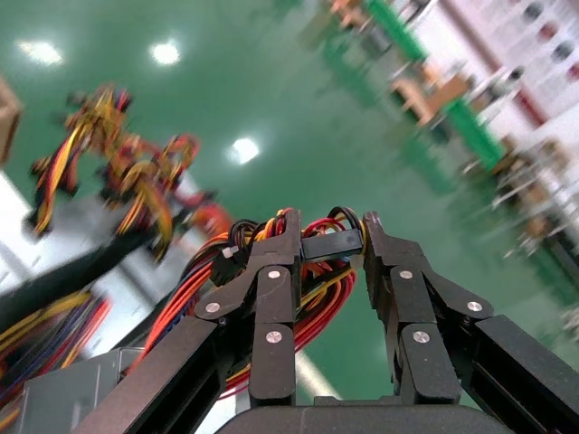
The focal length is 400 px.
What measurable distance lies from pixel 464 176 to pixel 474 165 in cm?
35.2

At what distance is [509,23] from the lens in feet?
18.46

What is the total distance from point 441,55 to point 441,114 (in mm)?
1078

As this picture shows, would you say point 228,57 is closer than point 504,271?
Yes

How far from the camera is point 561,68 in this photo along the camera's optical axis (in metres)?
5.55

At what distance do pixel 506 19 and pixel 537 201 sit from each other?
9.004ft

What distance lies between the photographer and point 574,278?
19.031 ft

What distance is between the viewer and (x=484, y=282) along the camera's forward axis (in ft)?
14.03

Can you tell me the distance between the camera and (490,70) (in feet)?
19.44

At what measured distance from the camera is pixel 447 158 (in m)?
5.85

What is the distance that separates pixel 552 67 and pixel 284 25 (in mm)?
4072

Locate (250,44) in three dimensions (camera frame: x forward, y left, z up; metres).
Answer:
(3.616, 0.354, 1.568)

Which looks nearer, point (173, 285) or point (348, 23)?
point (173, 285)

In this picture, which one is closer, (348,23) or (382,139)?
(382,139)

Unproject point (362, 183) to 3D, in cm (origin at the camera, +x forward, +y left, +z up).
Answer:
(368.4, -68.6, 30.9)

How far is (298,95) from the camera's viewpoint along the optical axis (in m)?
3.76

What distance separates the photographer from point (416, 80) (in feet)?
19.35

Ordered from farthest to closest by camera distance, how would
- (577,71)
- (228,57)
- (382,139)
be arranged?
(577,71), (382,139), (228,57)

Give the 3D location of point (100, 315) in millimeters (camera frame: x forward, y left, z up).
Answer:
(394, 185, -97)

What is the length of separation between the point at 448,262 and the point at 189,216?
390.8cm

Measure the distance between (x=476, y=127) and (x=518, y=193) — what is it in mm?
1379

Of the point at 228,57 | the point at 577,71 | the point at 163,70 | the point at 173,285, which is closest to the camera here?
the point at 173,285

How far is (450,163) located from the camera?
581.2 cm
